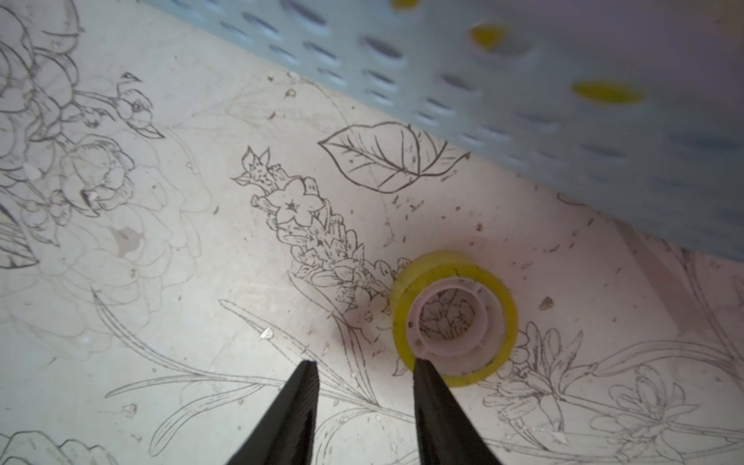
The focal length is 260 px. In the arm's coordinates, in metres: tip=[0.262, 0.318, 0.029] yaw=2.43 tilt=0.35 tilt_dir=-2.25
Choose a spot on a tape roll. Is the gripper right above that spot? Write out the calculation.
Tape roll: pixel (469, 347)
Where the gripper would land: (368, 347)
Offset right in the image: about 0.043 m
Offset up in the image: about 0.003 m
Image right, in the arm's axes = (cos(yaw), sin(yaw)) = (cos(2.43), sin(2.43)) = (-0.757, 0.653)
Image up, in the arm's axes = (-sin(yaw), cos(yaw)) = (-0.653, -0.757)
Move = offset right * image right + offset up * image up = 0.043 * (-0.757, 0.653) + 0.003 * (-0.653, -0.757) = (-0.035, 0.026) m
Goal = tip + move = (0.262, 0.318) + (-0.035, 0.026) = (0.227, 0.344) m
Distance to move = sqrt((-0.035)^2 + 0.026^2) = 0.044 m
Lined up (within 0.02 m)? 0.044 >= 0.02, so no
